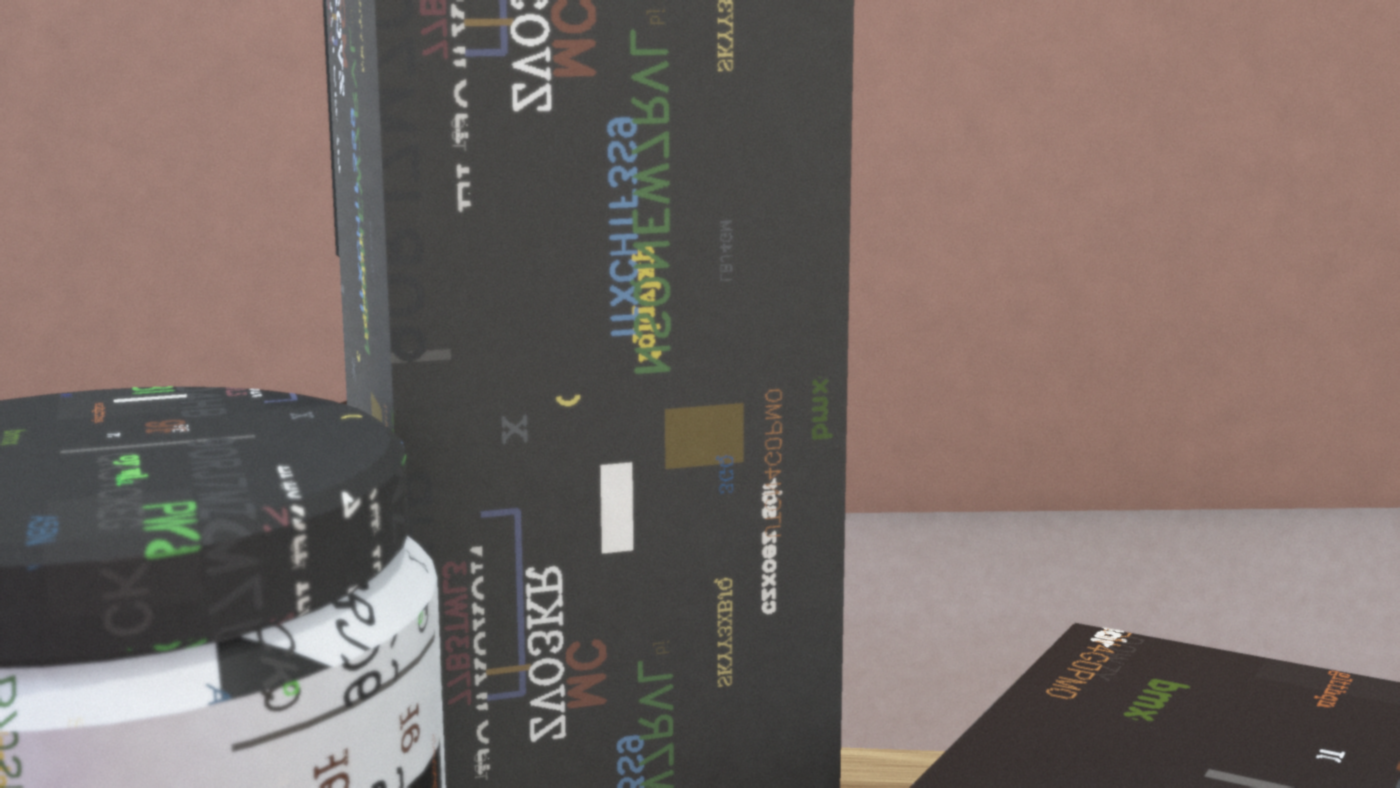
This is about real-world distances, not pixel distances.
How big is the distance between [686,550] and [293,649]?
83mm

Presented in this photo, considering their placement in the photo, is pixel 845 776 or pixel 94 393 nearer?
pixel 94 393

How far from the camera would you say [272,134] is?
263.0cm

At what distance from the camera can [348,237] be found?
0.973ft

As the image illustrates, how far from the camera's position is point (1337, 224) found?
8.860 feet

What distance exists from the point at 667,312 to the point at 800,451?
0.033m

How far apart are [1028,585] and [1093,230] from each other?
1.963 feet

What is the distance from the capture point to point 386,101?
246 mm

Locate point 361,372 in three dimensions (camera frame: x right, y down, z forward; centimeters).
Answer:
(-5.7, -0.4, 29.3)

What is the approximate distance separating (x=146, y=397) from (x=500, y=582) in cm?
6.0

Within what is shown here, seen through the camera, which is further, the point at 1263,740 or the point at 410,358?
the point at 1263,740

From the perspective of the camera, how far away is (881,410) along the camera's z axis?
2.754 meters

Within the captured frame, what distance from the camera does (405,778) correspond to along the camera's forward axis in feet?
0.737

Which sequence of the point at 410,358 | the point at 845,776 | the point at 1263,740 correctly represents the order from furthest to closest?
the point at 845,776 → the point at 1263,740 → the point at 410,358

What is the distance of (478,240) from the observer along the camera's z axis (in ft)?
0.834

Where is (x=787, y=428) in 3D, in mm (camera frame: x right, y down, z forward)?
(14, 6, 276)

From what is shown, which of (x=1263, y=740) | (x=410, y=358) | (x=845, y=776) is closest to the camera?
(x=410, y=358)

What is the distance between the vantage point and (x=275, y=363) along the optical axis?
106.82 inches

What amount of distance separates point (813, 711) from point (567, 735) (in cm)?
4.2

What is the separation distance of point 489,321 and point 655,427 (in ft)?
0.104

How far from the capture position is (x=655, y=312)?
26.5 centimetres

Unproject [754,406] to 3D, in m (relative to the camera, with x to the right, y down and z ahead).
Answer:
(0.009, 0.002, 0.274)
